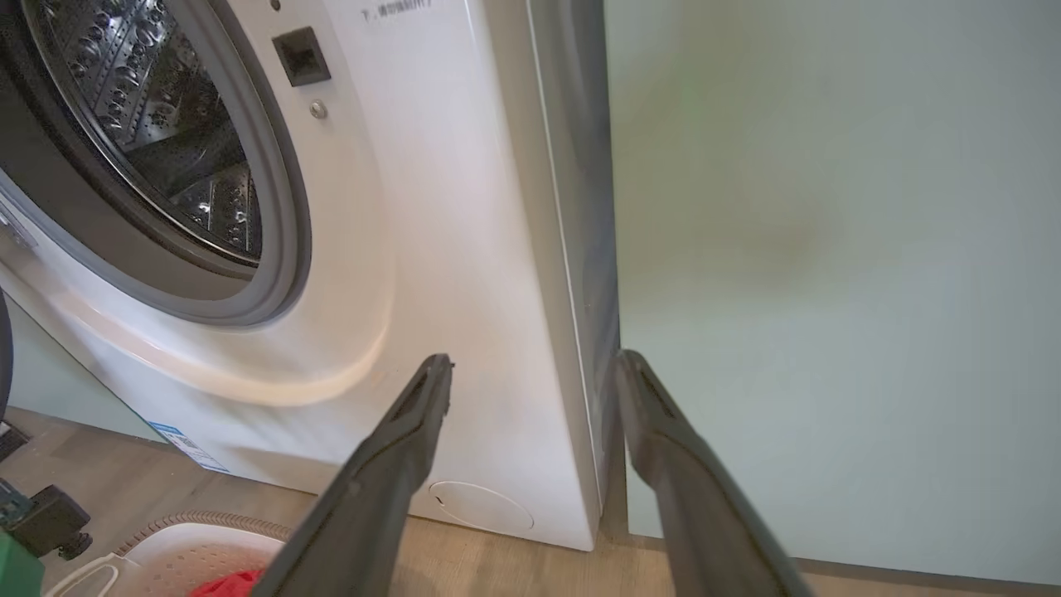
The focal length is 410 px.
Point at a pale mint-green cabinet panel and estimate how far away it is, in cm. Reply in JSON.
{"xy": [829, 249], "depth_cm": 16.9}
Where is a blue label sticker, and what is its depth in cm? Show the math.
Position in the image: (187, 443)
Edges: (154, 421), (224, 474)
Span in the image = √((224 − 154)² + (474 − 421)²) = 88 px
Physical span ≈ 12.3 cm
Depth = focal length × physical span / span in the image = 410 × 12.3 / 88 = 57.3 cm
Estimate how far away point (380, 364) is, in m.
0.293
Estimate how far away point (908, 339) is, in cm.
18.5
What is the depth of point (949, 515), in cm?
25.5
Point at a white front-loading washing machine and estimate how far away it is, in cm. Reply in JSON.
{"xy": [464, 249], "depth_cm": 20.9}
